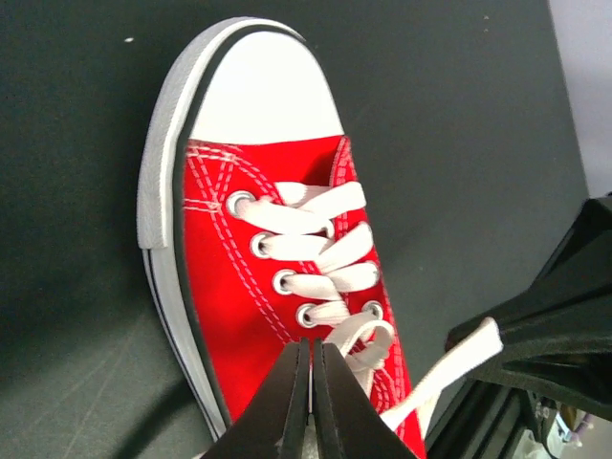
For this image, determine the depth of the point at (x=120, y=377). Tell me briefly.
Looking through the camera, the point at (x=120, y=377) is about 13.3 cm away.
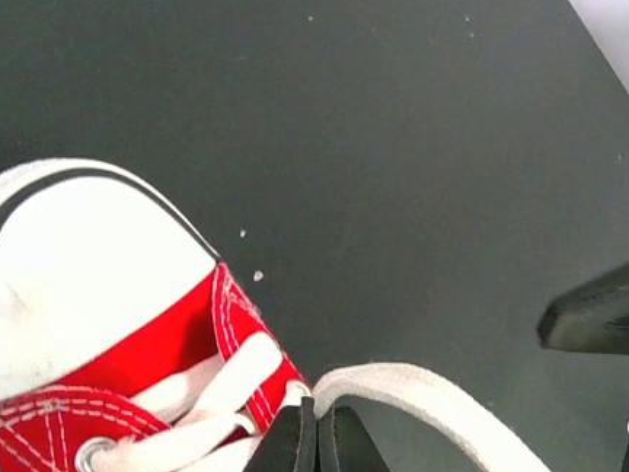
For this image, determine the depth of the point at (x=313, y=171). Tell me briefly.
Looking through the camera, the point at (x=313, y=171) is about 25.7 cm away.
